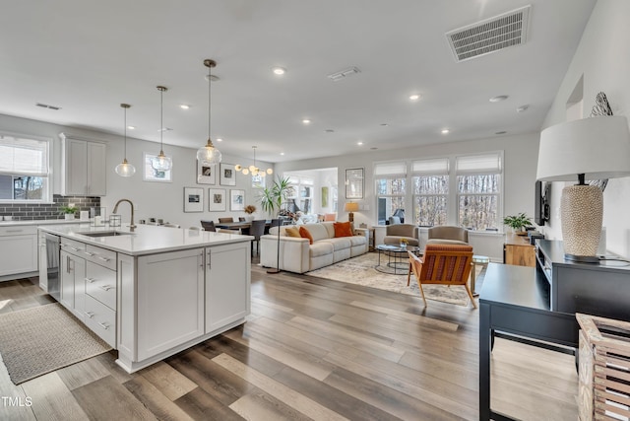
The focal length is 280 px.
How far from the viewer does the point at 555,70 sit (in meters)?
3.13

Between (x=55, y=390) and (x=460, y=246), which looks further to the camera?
(x=460, y=246)

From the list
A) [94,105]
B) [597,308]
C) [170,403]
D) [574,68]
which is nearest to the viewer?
[597,308]

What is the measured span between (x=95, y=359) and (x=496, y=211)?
7392 millimetres

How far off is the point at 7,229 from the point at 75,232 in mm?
2391

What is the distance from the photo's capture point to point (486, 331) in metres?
1.46

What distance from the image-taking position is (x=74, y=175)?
5.33 m

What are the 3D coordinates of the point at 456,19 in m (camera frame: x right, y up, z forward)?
(1.16, 1.57, 2.28)

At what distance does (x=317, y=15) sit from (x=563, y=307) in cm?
250

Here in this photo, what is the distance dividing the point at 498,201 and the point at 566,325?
6.05 metres

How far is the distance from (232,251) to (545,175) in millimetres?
2537

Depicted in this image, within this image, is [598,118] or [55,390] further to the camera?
[55,390]

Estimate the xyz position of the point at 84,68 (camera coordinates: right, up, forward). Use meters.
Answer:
(-2.60, 1.60, 3.13)

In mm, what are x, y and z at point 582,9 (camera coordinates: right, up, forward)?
(2080, 1563, 2164)

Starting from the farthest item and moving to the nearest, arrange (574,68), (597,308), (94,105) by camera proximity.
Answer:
(94,105) → (574,68) → (597,308)

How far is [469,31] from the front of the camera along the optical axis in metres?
2.42

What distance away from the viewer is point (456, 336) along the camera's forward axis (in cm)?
273

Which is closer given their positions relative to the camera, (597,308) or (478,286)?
(597,308)

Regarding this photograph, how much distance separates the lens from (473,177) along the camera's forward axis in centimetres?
669

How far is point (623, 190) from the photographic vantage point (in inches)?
64.6

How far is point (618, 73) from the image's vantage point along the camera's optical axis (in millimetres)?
1664

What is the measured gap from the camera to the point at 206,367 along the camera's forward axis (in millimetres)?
2215

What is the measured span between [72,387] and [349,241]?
5.38 m
